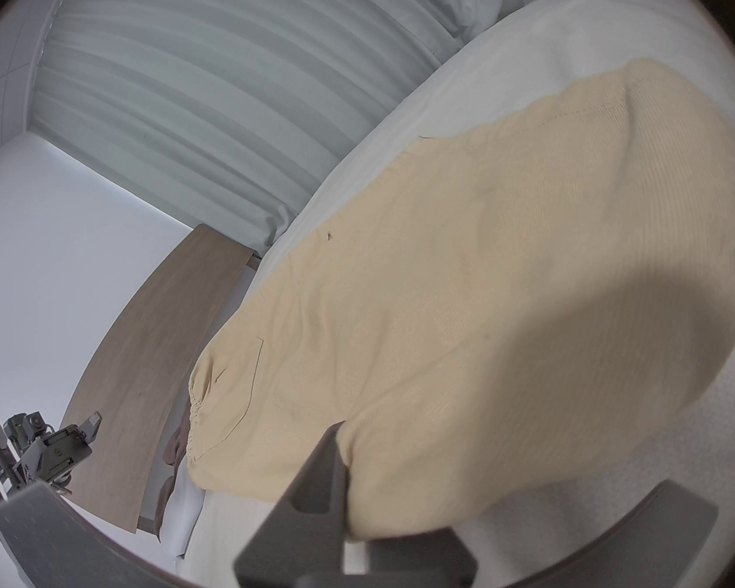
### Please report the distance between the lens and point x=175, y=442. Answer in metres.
0.330 metres

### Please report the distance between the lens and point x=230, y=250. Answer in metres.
1.199 metres

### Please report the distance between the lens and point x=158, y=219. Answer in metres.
0.998 metres

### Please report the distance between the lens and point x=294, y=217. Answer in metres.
1.197 metres

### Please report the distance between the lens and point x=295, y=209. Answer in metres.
1.151 metres

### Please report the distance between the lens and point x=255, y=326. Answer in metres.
0.237 metres

